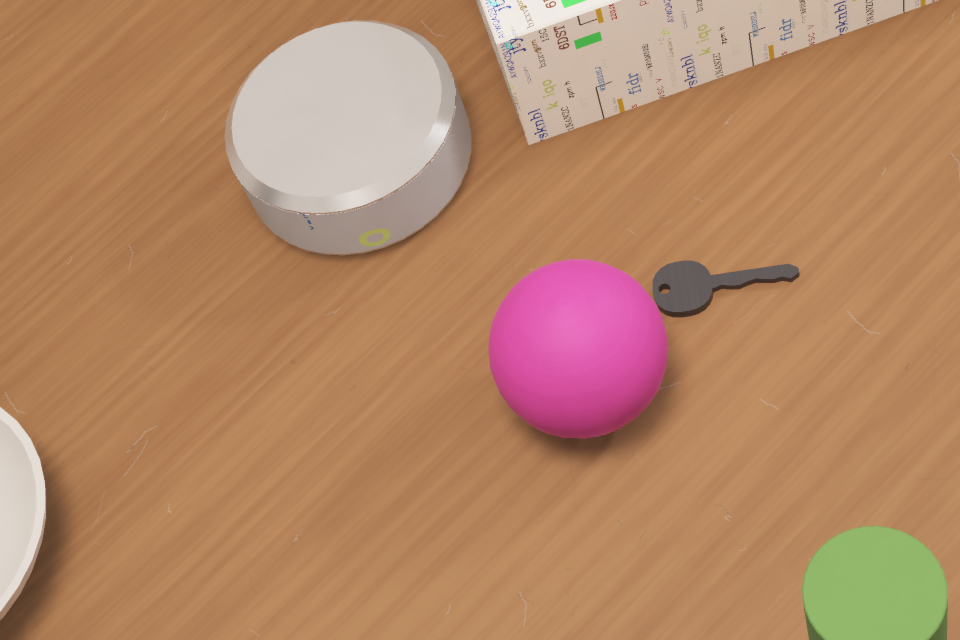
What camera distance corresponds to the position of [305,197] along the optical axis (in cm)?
60.4

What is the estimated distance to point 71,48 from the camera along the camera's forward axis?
71.3cm

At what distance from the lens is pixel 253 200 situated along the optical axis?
623mm

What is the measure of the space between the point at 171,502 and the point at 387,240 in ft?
0.387

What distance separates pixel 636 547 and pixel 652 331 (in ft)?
0.224

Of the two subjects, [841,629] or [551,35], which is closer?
[841,629]

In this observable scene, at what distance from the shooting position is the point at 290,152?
0.615 metres

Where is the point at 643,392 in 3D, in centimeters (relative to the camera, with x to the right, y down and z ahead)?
(5.0, 2.2, 54.1)

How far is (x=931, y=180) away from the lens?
23.40 inches

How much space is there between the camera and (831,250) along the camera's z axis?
1.932 ft

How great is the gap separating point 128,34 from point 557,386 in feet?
0.914

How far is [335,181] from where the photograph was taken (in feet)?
1.982

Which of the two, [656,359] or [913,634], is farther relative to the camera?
[656,359]

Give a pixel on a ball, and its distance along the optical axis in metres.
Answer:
(578, 348), 0.529 metres

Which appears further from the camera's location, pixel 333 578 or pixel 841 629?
pixel 333 578

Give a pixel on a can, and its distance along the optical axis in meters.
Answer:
(349,137), 0.613 meters

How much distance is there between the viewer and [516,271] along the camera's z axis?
0.612 metres

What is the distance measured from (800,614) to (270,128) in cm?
25.0

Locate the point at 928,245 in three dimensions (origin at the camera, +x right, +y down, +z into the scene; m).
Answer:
(0.148, -0.025, 0.582)
